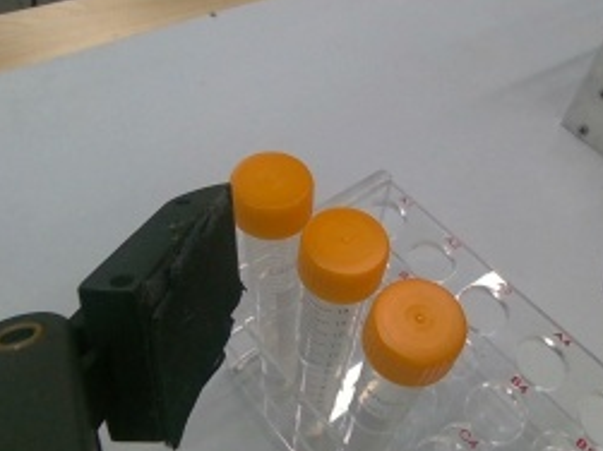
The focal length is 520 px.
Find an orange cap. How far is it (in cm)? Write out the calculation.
Position in the image: (414, 329)
Edge pixels: (390, 380), (437, 285)
Size in the image = √((437 - 390)² + (380 - 285)²) = 106 px
True size ≈ 2.2 cm
Distance from the camera = focal length · true size / size in the image = 520 · 2.2 / 106 = 10.8 cm
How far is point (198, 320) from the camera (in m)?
0.077
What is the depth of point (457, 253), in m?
0.187
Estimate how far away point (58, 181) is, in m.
0.270
